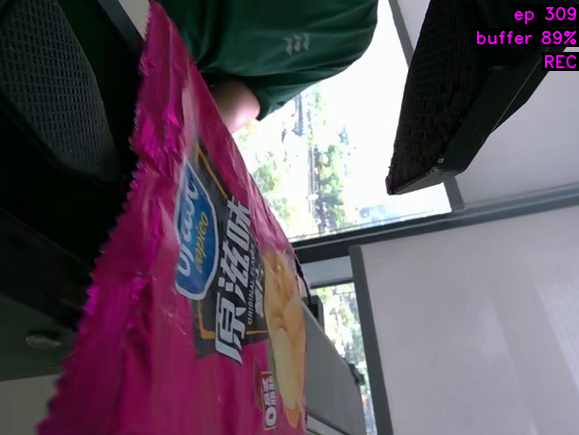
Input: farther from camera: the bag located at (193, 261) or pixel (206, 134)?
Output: pixel (206, 134)
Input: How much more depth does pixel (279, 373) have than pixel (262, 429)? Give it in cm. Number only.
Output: 2.9
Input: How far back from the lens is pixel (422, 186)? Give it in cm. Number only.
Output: 8.9
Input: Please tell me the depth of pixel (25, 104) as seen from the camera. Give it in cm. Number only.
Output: 6.3
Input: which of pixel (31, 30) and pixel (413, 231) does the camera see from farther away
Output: pixel (413, 231)
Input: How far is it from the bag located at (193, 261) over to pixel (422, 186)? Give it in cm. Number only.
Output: 5.8
